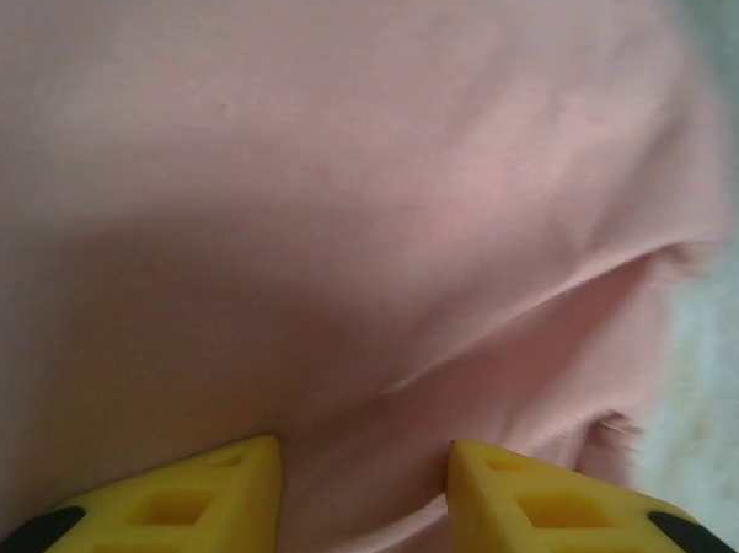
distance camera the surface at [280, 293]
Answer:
3.5 in
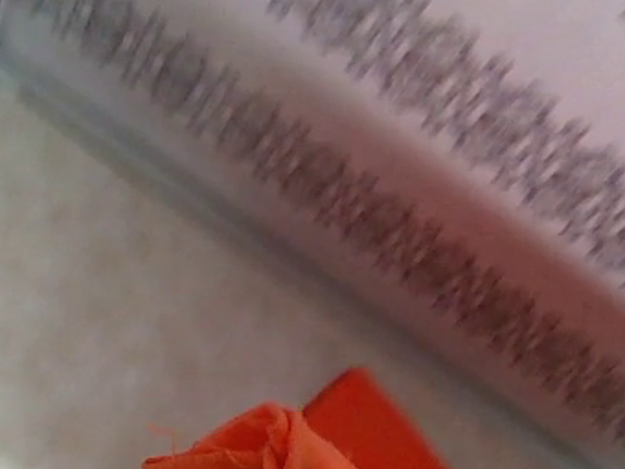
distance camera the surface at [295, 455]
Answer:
3.5 in
